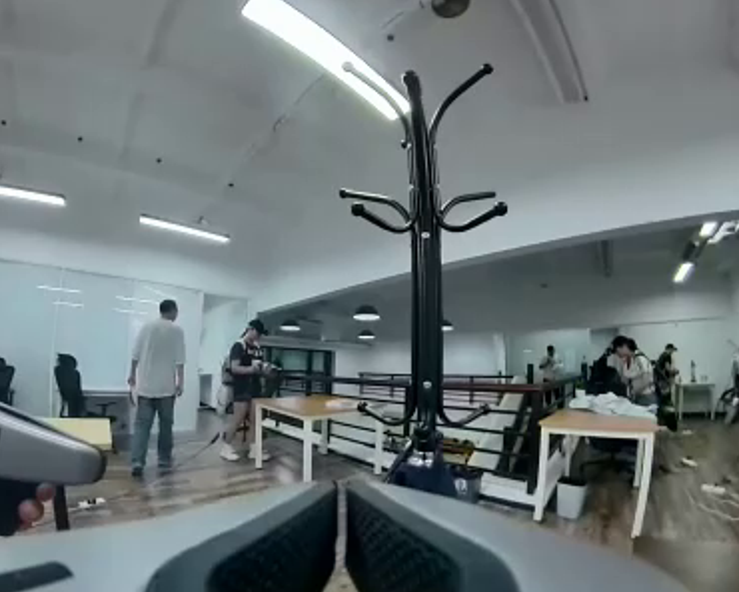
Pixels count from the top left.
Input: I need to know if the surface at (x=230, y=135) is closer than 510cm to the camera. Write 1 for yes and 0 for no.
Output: 1
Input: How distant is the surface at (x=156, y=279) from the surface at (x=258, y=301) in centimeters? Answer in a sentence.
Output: It's about 175cm.
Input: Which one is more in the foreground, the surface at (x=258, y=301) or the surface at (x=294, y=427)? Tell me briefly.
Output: Going with the surface at (x=294, y=427).
